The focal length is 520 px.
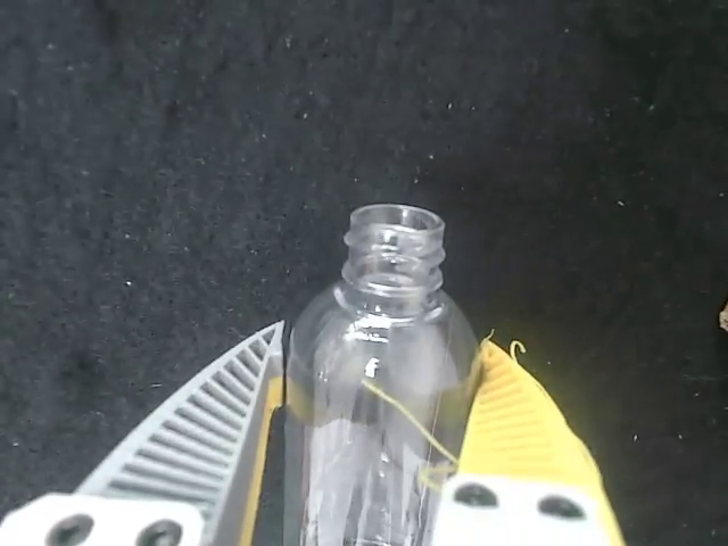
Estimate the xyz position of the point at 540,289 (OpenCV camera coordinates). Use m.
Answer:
(0.050, 0.006, 0.137)

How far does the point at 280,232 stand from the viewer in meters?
0.132

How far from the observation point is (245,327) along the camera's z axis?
0.457 feet

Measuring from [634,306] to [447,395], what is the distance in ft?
0.229

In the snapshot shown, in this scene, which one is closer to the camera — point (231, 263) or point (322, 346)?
point (322, 346)

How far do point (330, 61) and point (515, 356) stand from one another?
3.58 inches

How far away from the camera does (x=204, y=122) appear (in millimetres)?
123

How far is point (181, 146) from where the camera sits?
12.5 centimetres

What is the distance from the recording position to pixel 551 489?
76 millimetres

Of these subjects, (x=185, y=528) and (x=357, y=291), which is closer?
(x=185, y=528)

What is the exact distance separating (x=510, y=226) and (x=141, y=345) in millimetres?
102

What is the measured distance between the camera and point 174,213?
0.130 metres

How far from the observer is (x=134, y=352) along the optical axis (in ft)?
0.462

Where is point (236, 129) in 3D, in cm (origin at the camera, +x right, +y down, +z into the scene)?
(-2.7, -3.3, 12.4)

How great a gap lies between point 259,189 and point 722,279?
12.3cm

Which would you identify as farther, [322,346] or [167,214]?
[167,214]

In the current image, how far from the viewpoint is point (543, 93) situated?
0.402 feet

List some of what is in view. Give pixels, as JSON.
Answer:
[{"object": "clear open-necked bottle", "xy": [391, 297]}]
